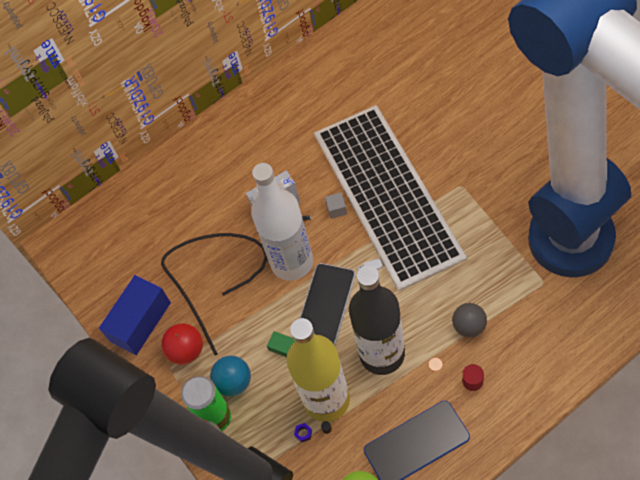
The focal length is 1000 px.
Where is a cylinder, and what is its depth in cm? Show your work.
Position in the image: (473, 377)
Edges: (473, 364), (473, 390)
Size in pixels = 390 − 364 = 26 px
Real size ≈ 4.1 cm
Depth = focal length × real size ÷ size in pixels = 1000 × 4.1 ÷ 26 = 157.7 cm
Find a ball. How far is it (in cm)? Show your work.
Position in the image: (469, 320)
Edges: (452, 320), (486, 320)
Size in pixels = 486 − 452 = 34 px
Real size ≈ 5.4 cm
Depth = focal length × real size ÷ size in pixels = 1000 × 5.4 ÷ 34 = 158.8 cm
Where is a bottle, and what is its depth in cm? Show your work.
Position in the image: (317, 373)
Edges: (293, 379), (339, 360)
Size in pixels = √((339 − 293)² + (379 − 360)²) = 50 px
Real size ≈ 7.1 cm
Depth = focal length × real size ÷ size in pixels = 1000 × 7.1 ÷ 50 = 142.0 cm
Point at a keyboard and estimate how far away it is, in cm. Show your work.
Position in the image: (389, 198)
Edges: (357, 214), (420, 180)
Size in pixels = √((420 − 357)² + (214 − 180)²) = 72 px
Real size ≈ 12.7 cm
Depth = focal length × real size ÷ size in pixels = 1000 × 12.7 ÷ 72 = 176.4 cm
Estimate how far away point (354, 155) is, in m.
1.82
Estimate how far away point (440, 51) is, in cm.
192.3
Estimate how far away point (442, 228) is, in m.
1.73
